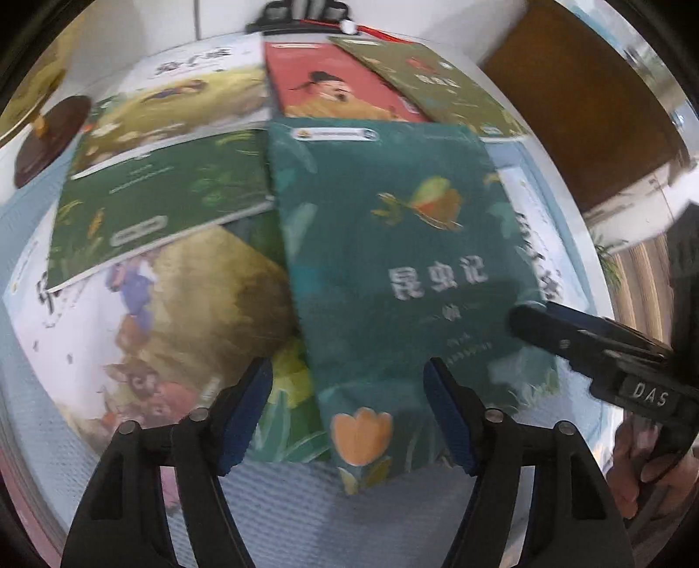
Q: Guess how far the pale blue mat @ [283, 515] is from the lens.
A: about 10.5 centimeters
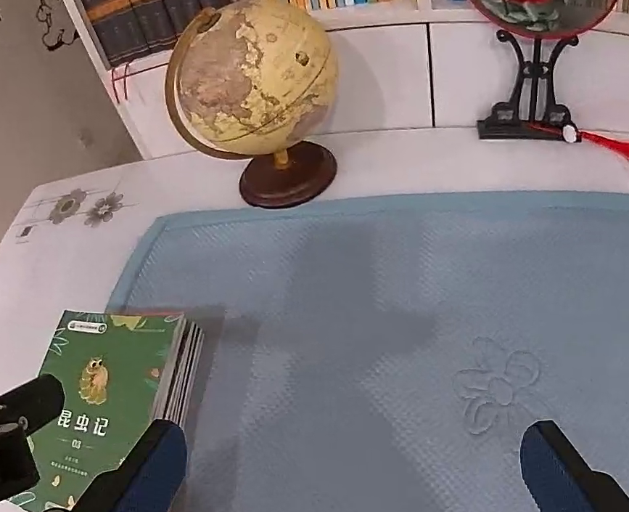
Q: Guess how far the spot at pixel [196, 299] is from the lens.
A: about 50.3 centimeters
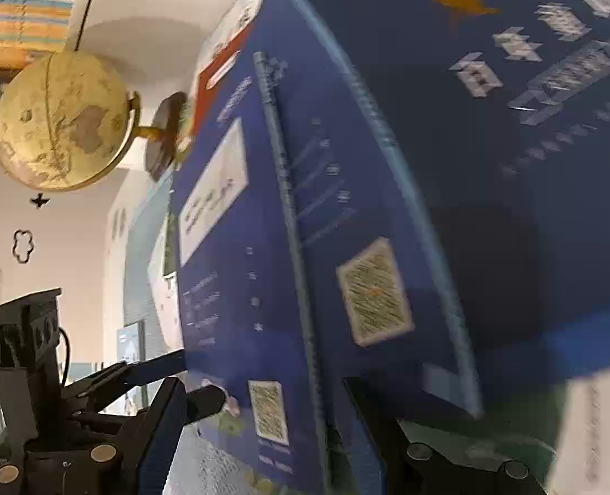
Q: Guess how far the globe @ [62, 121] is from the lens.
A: about 29.3 centimeters
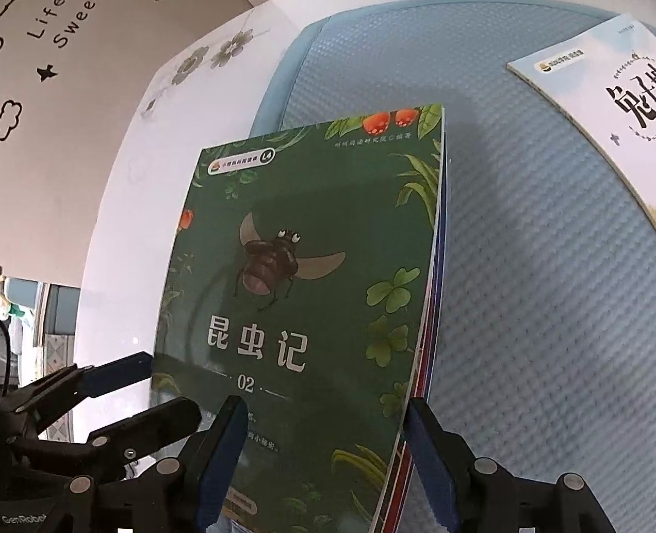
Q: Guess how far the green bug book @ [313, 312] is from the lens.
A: about 12.6 centimeters
